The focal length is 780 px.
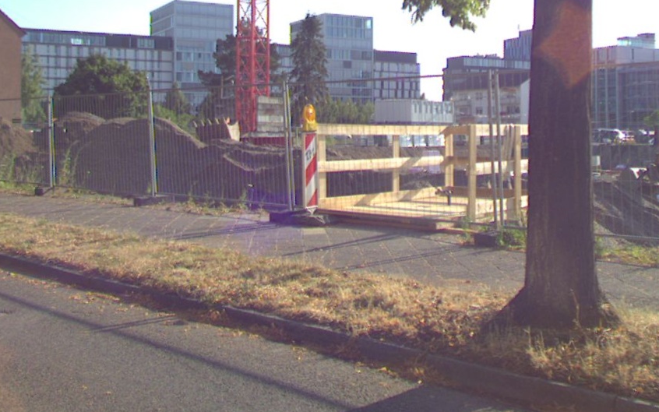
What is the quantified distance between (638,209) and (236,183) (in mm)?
14287

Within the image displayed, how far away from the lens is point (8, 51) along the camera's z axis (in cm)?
6261

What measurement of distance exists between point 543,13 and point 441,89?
428 centimetres

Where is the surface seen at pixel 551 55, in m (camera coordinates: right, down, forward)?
(1.44, -0.95, 4.96)

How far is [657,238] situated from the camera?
26.0 m

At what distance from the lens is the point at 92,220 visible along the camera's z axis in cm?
1245

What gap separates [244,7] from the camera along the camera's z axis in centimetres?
6481

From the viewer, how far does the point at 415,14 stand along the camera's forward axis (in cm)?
856

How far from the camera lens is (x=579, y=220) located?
5.01 meters

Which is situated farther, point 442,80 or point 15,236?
point 15,236

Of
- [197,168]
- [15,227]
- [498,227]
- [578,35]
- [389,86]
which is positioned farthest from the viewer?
[197,168]

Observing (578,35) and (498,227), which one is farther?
(498,227)

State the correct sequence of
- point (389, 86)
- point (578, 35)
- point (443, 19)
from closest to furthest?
point (578, 35) → point (443, 19) → point (389, 86)

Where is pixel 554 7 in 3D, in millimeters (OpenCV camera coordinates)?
(1453, -1238, 4885)

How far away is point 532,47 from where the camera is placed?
5109 mm

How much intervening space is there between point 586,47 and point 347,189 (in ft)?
74.0

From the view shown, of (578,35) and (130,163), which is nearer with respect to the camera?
(578,35)

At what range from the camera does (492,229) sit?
30.2ft

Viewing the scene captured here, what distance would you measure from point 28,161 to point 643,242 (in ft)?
98.4

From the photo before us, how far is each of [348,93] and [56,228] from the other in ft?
15.3

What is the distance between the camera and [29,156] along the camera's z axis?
134 feet

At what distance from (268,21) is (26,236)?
188ft

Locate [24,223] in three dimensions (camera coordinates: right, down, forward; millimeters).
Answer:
(-4686, 243, 12120)
